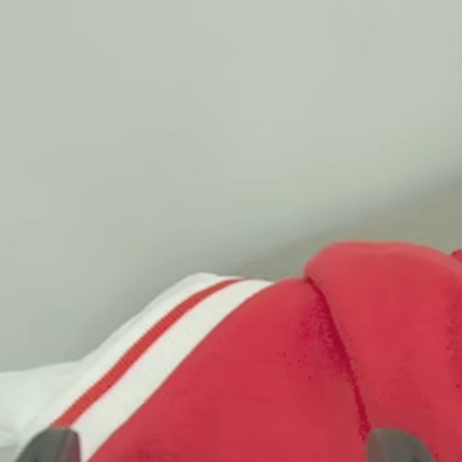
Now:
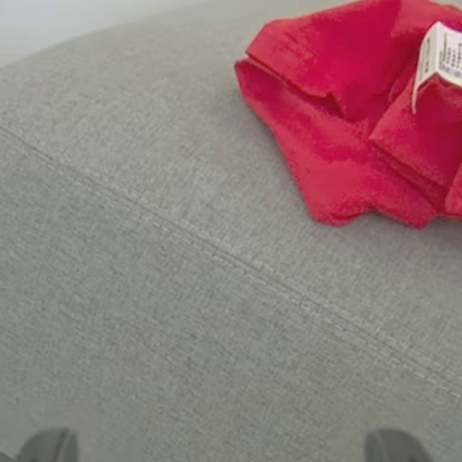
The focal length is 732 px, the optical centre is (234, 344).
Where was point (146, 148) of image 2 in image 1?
hidden
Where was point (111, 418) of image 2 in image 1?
out of view
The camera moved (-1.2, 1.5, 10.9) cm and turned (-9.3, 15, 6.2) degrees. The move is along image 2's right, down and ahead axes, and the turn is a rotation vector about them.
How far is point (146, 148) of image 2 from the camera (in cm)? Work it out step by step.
Same point in image 1: hidden, so can't triangulate
Depth by eye ≈ 39.2 cm
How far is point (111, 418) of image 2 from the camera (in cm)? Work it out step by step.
Same point in image 1: out of view, so can't triangulate
Depth by eye ≈ 41.6 cm
